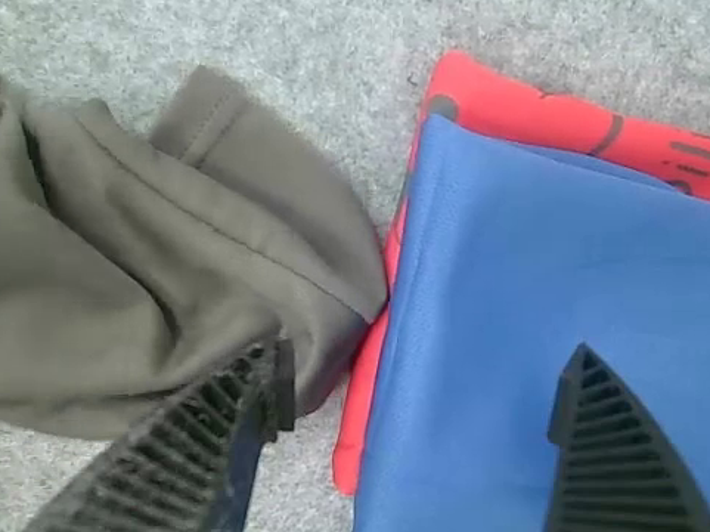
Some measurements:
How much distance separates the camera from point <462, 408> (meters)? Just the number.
0.199
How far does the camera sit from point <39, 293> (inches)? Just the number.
7.9
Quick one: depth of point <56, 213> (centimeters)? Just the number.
20.7
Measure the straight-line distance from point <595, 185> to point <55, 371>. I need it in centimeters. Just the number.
17.1
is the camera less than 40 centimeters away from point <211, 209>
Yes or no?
yes
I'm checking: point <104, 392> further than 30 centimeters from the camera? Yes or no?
no
